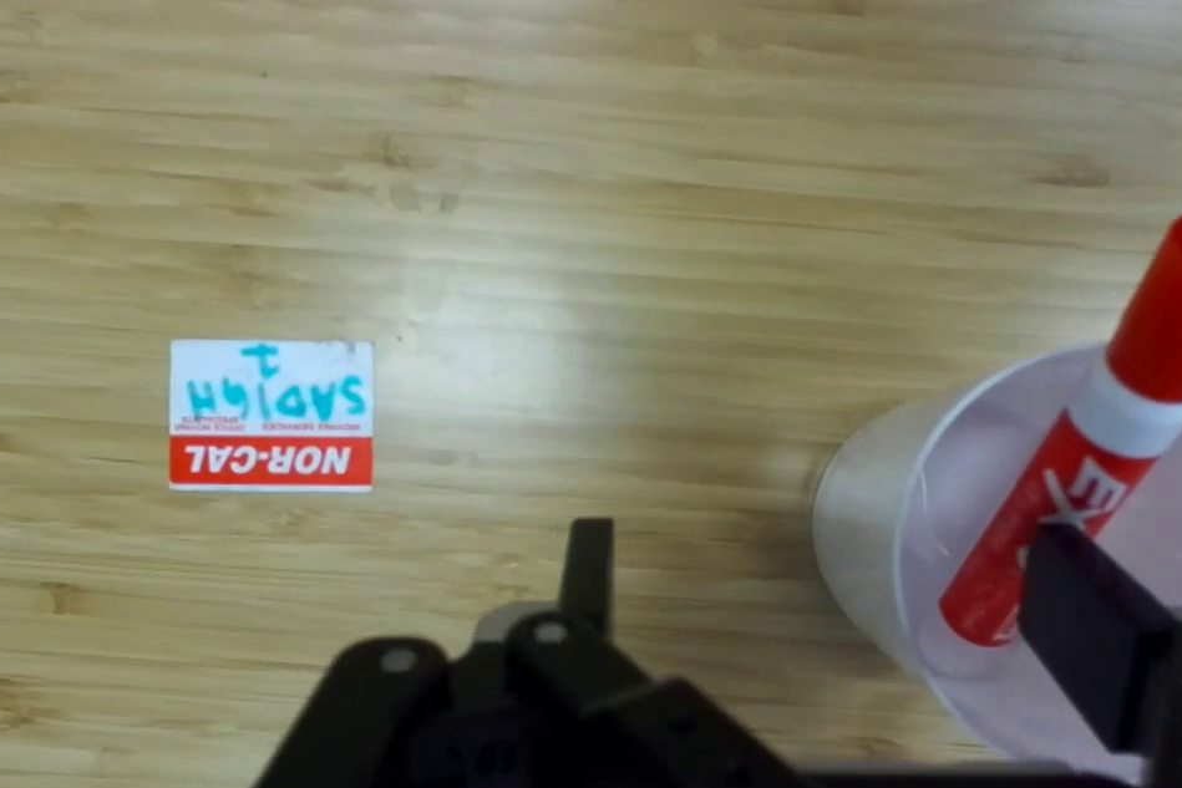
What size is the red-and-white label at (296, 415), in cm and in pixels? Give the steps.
True size ≈ 5.0 cm
Edges: (171, 415), (373, 415)
Size in pixels = 373 - 171 = 202 px
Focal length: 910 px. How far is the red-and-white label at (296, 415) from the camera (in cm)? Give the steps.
Depth = focal length × true size / size in pixels = 910 × 5.0 / 202 = 22.5 cm
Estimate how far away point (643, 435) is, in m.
0.236
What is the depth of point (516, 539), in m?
0.235
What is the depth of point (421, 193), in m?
0.233
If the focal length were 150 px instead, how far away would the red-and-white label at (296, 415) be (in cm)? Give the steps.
Depth = focal length × true size / size in pixels = 150 × 5.0 / 202 = 3.7 cm
